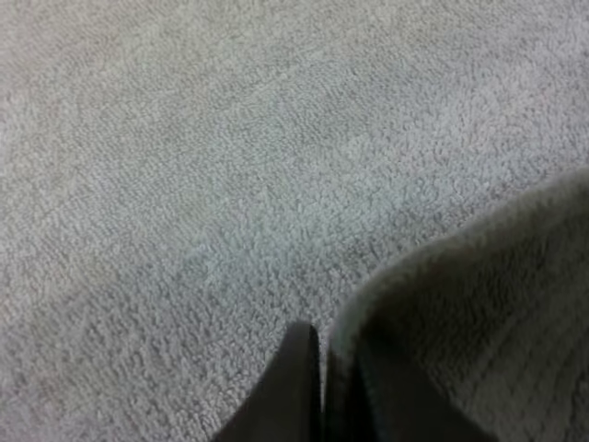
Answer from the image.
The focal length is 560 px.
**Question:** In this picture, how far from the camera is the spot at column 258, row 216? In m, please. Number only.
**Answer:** 0.201

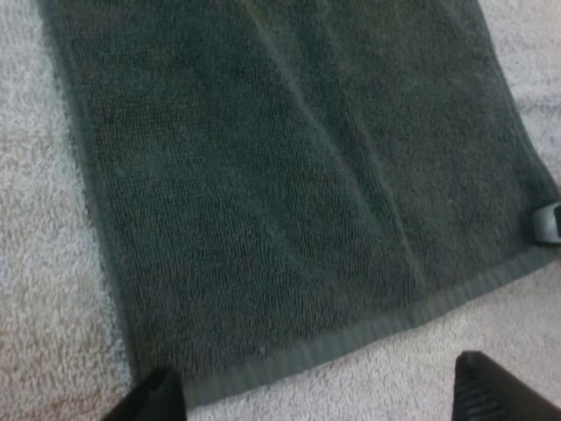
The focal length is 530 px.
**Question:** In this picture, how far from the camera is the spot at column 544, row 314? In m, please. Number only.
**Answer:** 0.323

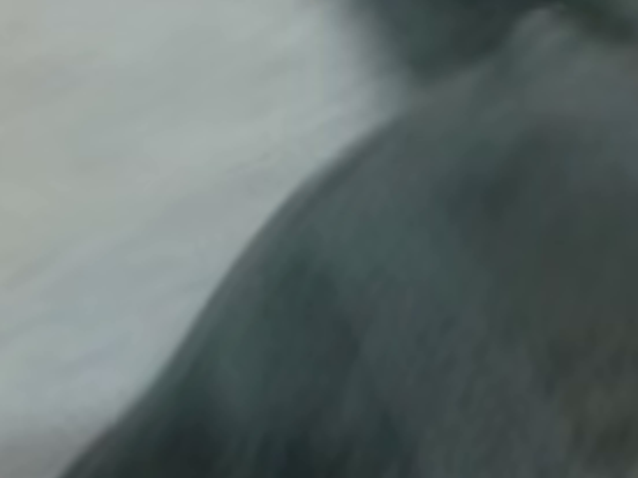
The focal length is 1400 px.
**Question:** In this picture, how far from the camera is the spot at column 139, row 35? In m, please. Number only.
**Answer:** 0.336

